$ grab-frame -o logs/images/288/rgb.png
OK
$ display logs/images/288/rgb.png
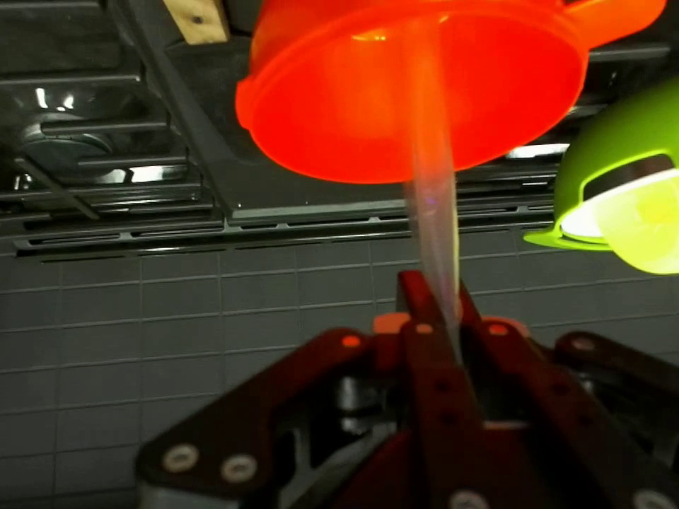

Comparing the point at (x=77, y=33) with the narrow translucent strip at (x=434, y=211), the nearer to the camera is the narrow translucent strip at (x=434, y=211).
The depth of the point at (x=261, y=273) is 66.2 centimeters.
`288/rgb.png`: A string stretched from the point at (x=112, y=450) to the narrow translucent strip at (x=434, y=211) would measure 59.1 centimeters.
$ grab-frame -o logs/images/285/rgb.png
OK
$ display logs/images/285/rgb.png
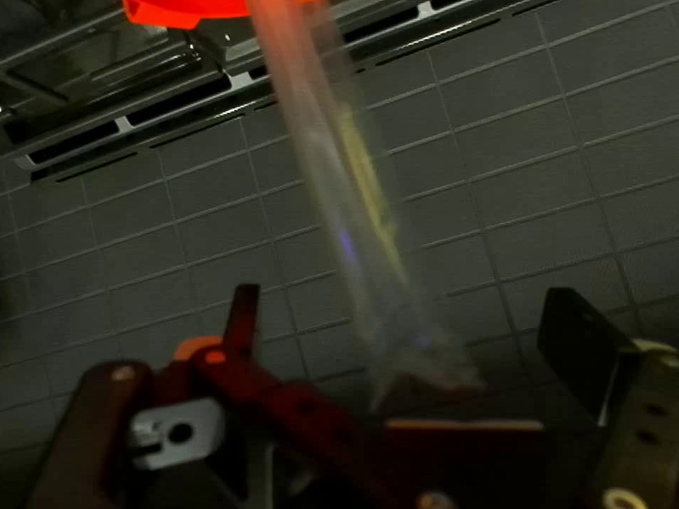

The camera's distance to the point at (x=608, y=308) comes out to 46.4 centimeters.
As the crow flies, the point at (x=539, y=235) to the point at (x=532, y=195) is 3.7 centimeters.
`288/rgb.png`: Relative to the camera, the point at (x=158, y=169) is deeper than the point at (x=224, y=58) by 14.8 centimeters.
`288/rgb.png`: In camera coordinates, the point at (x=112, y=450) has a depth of 60.4 centimeters.
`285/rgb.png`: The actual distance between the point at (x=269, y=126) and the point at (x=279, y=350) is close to 22.5 centimeters.
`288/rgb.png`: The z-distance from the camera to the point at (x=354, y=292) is 66.2 centimeters.
